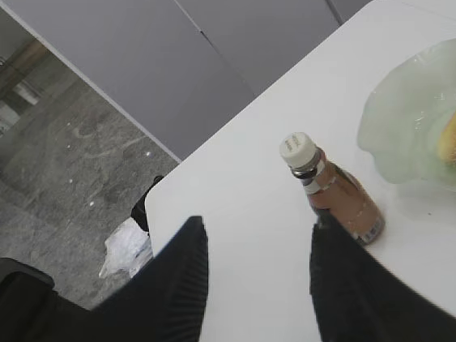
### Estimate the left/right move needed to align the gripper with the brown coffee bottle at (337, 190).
right by 8.4 centimetres

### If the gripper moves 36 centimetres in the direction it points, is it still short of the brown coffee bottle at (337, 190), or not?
no

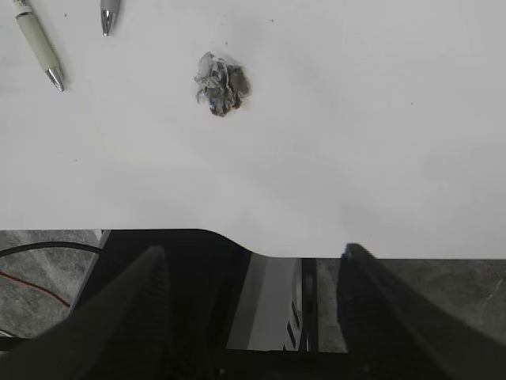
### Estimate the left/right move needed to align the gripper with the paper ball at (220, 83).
left by 1.7 centimetres

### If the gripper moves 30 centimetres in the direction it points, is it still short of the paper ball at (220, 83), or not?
no

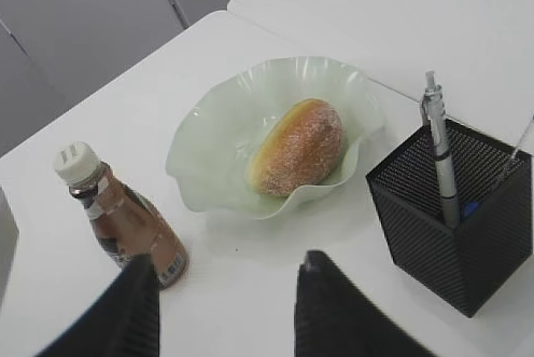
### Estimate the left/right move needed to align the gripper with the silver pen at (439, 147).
right by 15.3 centimetres

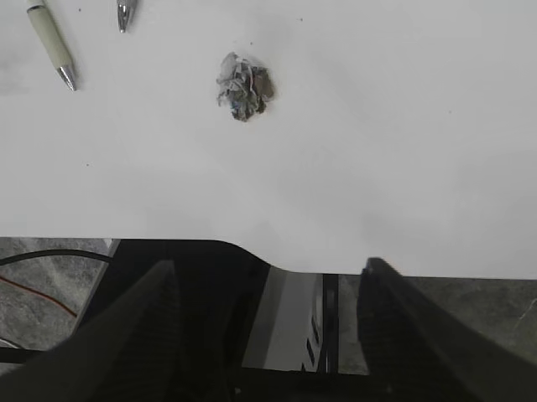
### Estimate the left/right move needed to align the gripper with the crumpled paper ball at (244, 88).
left by 1.0 centimetres

